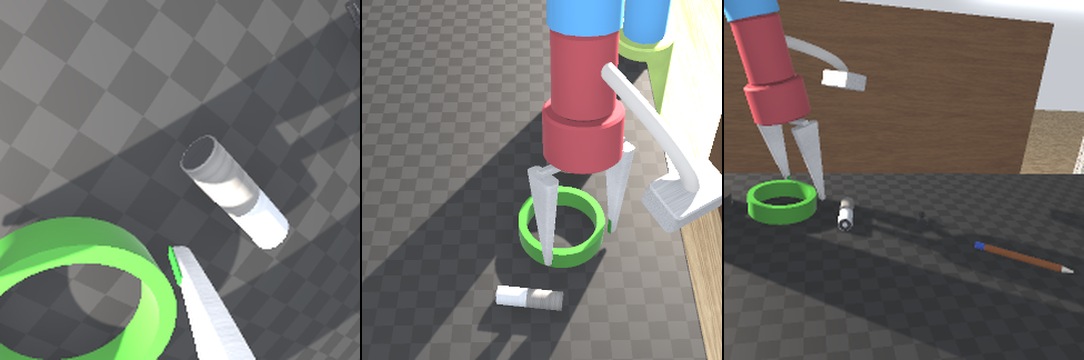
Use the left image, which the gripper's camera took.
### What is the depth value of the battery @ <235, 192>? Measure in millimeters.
175

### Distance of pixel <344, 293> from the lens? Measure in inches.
11

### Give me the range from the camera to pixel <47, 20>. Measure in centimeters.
14

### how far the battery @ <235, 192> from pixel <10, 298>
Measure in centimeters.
11

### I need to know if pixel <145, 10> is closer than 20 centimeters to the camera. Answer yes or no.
Yes

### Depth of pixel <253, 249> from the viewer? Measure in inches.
9

